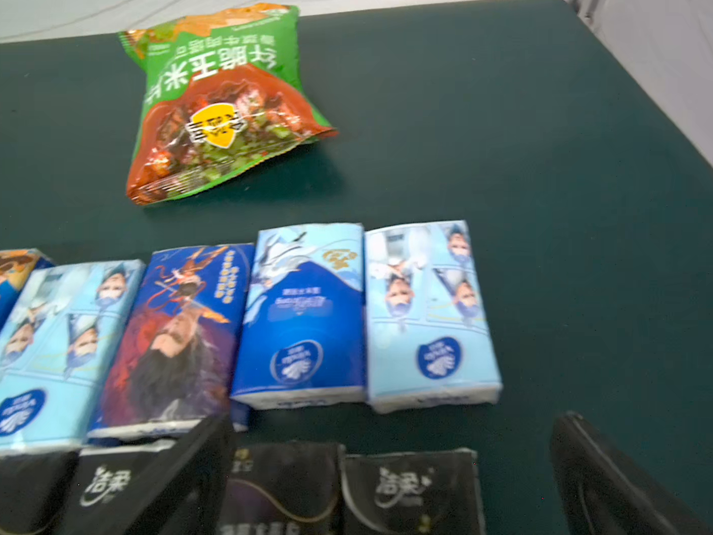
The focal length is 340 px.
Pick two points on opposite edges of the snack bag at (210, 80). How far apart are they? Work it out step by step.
Physical size: about 11.7 cm
Endpoints: (195, 16), (234, 176)
Size in pixels = sqrt((234 - 195)^2 + (176 - 16)^2) = 165 px
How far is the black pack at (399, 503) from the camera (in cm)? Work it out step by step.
Physical size: about 4.6 cm
Endpoints: (345, 505), (480, 501)
Size in pixels = sqrt((480 - 345)^2 + (505 - 501)^2) = 135 px
Distance from the camera = focal length * physical size / size in pixels = 340 * 4.6 / 135 = 11.6 cm
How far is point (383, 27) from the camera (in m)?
0.351
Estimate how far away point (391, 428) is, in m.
0.148
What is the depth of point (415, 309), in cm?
14.8
